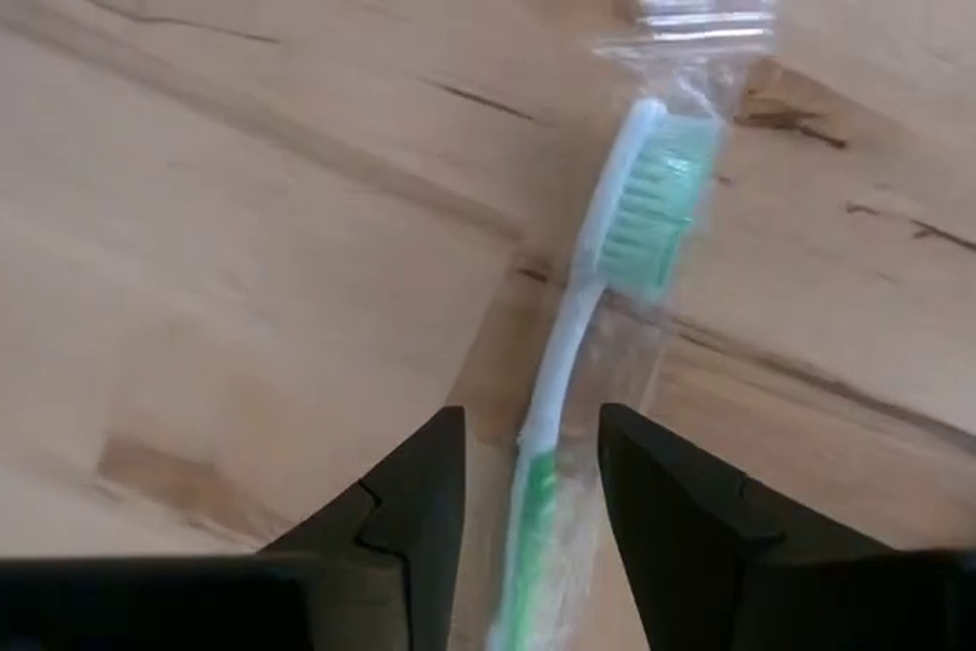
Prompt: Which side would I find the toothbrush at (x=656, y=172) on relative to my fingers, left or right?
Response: I'm going with right.

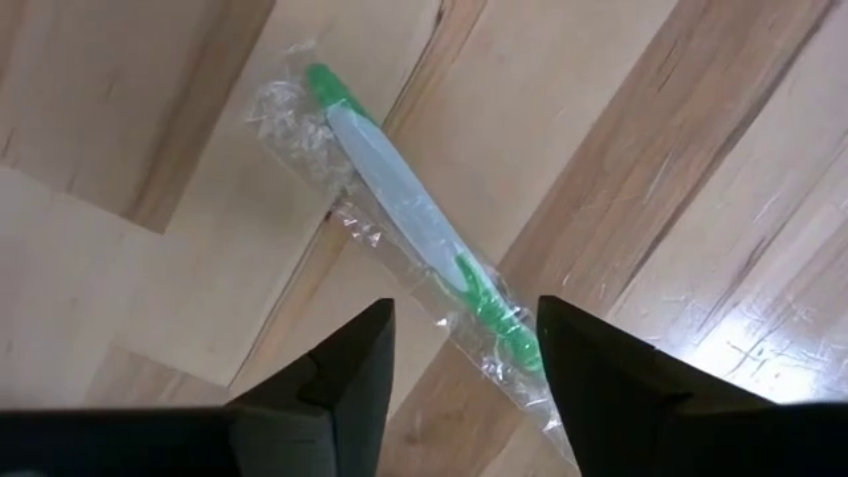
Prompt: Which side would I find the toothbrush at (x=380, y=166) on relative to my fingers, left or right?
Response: I'm going with left.

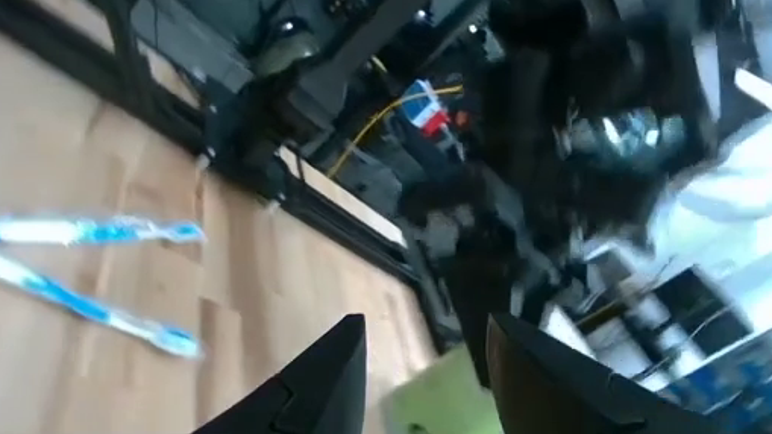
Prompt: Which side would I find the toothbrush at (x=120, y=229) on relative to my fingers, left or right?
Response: I'm going with left.

